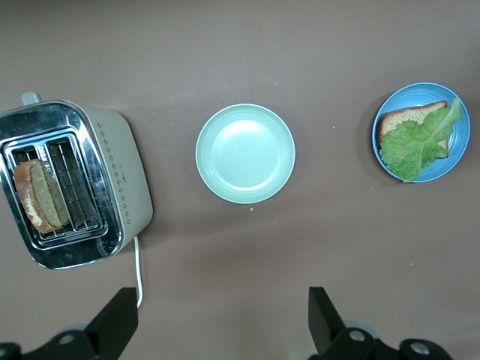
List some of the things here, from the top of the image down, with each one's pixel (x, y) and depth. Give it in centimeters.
- blue plate: [418, 94]; 58.3 cm
- bread slice: [388, 121]; 57.5 cm
- green lettuce leaf: [411, 148]; 56.2 cm
- mint green plate: [245, 153]; 59.3 cm
- silver and white toaster: [92, 154]; 41.9 cm
- bread slice: [38, 192]; 39.2 cm

